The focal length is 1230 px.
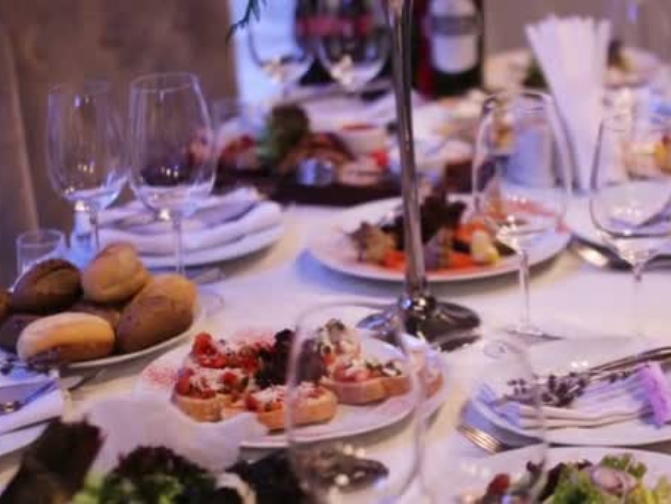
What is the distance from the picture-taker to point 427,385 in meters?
0.81

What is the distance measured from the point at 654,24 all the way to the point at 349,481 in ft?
6.05

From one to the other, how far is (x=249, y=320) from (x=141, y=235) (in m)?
0.29

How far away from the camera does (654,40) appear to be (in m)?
2.40

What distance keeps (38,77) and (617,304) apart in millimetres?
1289

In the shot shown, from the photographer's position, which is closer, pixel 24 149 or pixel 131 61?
pixel 24 149

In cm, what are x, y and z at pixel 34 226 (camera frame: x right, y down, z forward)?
(-51, -4, 209)

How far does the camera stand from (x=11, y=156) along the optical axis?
79.7 inches

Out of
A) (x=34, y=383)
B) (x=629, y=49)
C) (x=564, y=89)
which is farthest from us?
(x=629, y=49)

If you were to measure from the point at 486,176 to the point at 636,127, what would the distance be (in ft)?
0.57

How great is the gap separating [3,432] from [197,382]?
18 cm

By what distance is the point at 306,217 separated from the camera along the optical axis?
72.9 inches

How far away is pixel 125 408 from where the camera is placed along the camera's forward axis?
37.2 inches

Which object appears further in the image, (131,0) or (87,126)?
(131,0)

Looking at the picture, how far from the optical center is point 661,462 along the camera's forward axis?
40.2 inches

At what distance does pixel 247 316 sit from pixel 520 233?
1.13 feet

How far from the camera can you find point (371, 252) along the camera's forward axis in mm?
1570

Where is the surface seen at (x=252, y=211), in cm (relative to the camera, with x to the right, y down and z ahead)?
(-12, -6, 172)

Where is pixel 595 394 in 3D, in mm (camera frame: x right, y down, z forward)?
(244, 133, 1150)

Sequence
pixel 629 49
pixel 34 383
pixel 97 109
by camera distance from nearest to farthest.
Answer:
pixel 34 383
pixel 97 109
pixel 629 49

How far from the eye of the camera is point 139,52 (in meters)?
2.49

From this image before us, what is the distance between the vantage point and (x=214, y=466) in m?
0.95

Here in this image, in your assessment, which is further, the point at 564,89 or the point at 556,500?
the point at 564,89
